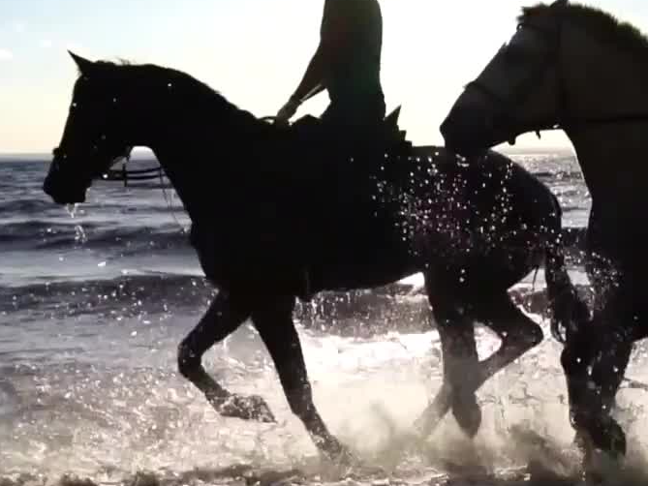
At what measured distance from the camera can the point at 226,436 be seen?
774 centimetres

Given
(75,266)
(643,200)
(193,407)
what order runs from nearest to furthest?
1. (643,200)
2. (193,407)
3. (75,266)

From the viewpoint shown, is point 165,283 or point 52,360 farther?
point 165,283

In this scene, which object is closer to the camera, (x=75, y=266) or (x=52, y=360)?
(x=52, y=360)

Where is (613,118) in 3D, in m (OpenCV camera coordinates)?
(1.53, -0.66, 5.49)

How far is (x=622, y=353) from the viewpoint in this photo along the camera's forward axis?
5437mm

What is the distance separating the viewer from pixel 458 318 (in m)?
6.93

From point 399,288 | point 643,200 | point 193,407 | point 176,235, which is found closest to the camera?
point 643,200

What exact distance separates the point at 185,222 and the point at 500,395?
20.8m

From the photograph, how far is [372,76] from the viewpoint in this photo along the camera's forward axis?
21.9 feet

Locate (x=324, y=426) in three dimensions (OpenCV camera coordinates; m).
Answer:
(0.01, 1.16, 6.68)

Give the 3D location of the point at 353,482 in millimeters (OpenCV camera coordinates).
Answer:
(169, 1388, 6112)

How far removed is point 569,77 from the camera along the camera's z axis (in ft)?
18.1

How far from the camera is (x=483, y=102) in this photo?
533 centimetres

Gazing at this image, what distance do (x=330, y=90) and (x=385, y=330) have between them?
7683 mm

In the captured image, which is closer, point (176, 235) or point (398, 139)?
point (398, 139)

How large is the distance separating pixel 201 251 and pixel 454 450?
2052 mm

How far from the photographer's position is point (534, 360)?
432 inches

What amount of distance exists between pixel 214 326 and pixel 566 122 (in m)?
2.59

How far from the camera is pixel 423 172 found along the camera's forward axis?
22.0ft

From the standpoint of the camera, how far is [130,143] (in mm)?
6704

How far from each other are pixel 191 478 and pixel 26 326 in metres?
8.15

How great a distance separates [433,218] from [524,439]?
5.01 feet
